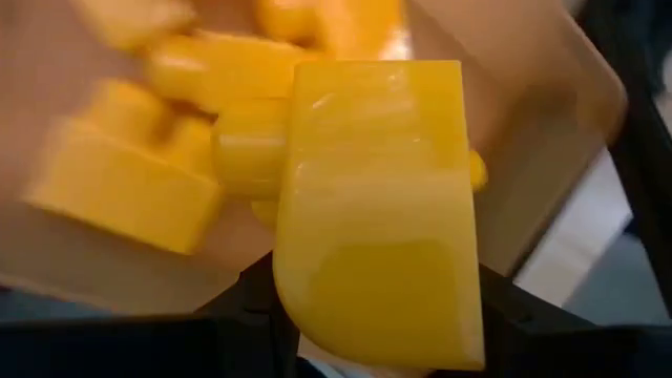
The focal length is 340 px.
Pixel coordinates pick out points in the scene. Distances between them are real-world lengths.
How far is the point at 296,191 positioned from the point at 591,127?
19.4 cm

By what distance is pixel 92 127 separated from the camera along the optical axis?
131 mm

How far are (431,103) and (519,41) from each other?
0.456ft

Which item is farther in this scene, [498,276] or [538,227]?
[538,227]

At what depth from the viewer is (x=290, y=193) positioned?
6.4 cm

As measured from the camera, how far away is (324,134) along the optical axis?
67 millimetres

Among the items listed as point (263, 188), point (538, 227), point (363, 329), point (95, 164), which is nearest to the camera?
point (363, 329)

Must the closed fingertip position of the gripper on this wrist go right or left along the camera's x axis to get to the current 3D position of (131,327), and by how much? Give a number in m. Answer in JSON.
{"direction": "left", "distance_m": 0.031}

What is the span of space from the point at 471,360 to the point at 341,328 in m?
0.023

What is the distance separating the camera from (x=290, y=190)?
0.212ft

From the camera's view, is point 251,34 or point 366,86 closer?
point 366,86

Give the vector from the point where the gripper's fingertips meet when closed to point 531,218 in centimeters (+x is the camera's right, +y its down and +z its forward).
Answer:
(10.6, -0.1, 9.3)

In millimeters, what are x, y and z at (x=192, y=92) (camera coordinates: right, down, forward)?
(-57, -39, 134)

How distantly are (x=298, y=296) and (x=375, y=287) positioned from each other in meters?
0.014

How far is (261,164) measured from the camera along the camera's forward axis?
0.077 meters

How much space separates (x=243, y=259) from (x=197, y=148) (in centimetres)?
6.8

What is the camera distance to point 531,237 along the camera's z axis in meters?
0.202

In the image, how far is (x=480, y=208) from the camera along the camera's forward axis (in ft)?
0.720

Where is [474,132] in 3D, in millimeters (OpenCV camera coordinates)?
(88, -37, 217)

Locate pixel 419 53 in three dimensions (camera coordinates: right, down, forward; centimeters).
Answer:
(4.7, -7.8, 19.1)

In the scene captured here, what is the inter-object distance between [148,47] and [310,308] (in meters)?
0.120

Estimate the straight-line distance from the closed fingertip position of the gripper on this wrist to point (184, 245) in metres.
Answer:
0.089

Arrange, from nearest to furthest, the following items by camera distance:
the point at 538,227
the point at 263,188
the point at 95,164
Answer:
the point at 263,188
the point at 95,164
the point at 538,227

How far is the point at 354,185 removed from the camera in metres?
0.064

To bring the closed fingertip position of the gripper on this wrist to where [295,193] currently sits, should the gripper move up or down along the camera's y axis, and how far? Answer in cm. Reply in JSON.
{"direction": "up", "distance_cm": 1.8}

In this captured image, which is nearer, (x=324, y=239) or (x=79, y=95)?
(x=324, y=239)

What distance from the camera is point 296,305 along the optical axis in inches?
2.41
